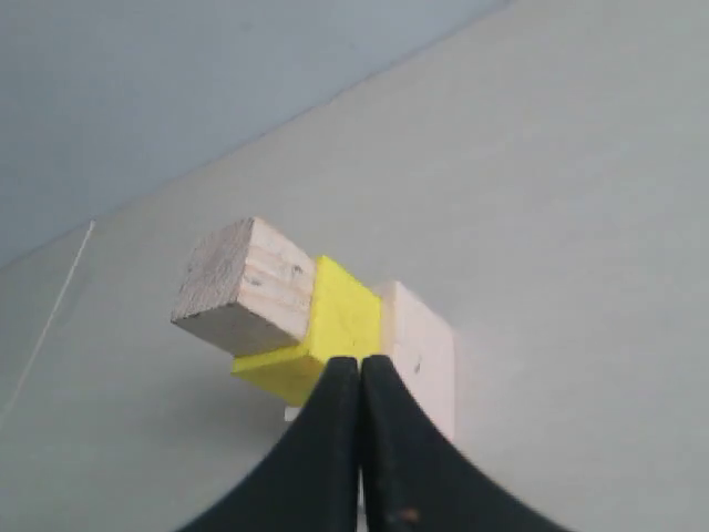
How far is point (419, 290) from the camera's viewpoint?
44.2 centimetres

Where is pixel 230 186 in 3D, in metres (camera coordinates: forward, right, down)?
(0.718, -0.160, -0.075)

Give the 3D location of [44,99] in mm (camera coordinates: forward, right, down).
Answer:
(700, -390, -183)

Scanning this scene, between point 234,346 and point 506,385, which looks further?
point 506,385

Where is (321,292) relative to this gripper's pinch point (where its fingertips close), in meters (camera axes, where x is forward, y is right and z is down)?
(0.181, -0.018, -0.007)

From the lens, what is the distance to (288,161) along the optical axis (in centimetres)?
66.3

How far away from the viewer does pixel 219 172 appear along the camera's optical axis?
2.479 ft

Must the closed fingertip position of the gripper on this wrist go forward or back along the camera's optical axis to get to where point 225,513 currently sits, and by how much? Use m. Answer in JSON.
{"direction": "back", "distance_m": 0.056}

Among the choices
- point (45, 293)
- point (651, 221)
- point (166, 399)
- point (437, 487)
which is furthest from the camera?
point (45, 293)

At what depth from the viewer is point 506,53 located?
51.9cm

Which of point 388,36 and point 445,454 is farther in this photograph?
point 388,36

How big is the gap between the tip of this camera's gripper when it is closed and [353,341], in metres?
0.193

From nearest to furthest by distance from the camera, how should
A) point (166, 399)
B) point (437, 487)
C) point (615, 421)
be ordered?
point (437, 487) → point (615, 421) → point (166, 399)

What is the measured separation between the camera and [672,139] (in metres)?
0.375

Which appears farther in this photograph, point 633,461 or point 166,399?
point 166,399

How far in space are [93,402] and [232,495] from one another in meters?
0.668

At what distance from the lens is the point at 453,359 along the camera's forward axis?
39.0cm

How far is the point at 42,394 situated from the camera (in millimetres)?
735

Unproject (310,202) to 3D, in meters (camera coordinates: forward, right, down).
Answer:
(0.594, -0.045, -0.045)

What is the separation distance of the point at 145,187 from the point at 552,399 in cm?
68.9

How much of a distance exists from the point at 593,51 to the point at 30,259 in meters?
0.994

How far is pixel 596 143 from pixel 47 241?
3.091 ft

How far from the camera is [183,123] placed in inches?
28.00

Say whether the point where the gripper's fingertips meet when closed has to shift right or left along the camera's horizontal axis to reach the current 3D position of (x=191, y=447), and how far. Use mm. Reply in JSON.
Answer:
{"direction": "left", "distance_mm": 151}

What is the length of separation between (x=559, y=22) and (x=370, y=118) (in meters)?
0.207

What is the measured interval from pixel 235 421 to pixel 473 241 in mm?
264

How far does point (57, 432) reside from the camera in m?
0.660
